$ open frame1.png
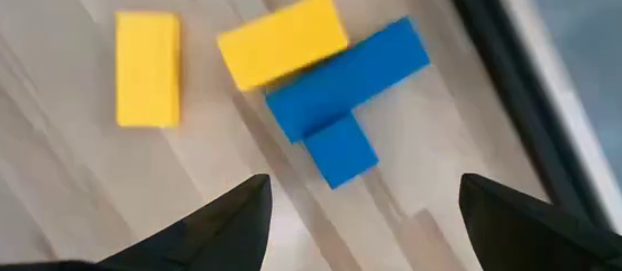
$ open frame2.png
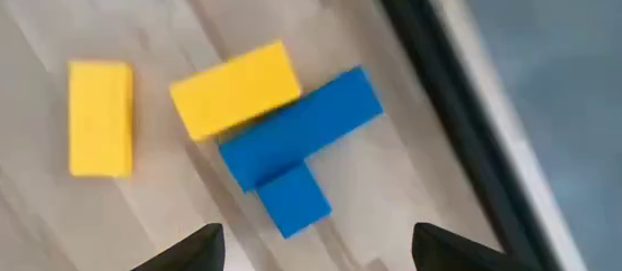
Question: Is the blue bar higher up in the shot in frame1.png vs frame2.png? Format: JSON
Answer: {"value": "yes"}

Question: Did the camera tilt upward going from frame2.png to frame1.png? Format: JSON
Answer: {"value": "no"}

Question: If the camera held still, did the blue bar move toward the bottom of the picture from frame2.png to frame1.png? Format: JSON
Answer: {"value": "no"}

